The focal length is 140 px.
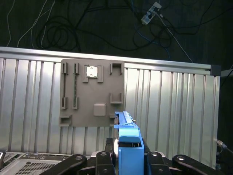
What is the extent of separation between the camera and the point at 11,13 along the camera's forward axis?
4.111ft

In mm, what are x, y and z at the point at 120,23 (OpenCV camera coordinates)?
(34, -579, 1274)

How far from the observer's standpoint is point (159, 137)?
476 mm

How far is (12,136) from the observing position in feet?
1.486

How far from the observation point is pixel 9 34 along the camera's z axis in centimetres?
124.2

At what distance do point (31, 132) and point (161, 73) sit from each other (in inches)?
18.26

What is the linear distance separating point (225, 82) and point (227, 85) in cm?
2.8

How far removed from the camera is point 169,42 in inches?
50.73

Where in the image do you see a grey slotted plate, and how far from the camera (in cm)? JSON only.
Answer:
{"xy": [93, 93], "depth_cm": 46.2}

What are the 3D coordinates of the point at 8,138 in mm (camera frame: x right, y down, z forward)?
(-342, 155, 452)

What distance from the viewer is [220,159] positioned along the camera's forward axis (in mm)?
1267

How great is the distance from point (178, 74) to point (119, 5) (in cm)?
106.4

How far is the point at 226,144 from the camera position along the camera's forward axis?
1.274m

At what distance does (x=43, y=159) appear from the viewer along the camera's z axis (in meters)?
0.405

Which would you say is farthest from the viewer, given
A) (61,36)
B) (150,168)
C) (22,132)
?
(61,36)

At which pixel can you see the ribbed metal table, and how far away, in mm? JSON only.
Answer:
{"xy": [174, 102], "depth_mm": 483}

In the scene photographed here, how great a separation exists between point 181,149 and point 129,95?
0.252 m

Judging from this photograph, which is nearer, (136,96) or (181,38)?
(136,96)

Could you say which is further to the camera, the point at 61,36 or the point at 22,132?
the point at 61,36

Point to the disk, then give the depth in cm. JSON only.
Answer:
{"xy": [127, 128], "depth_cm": 12.4}
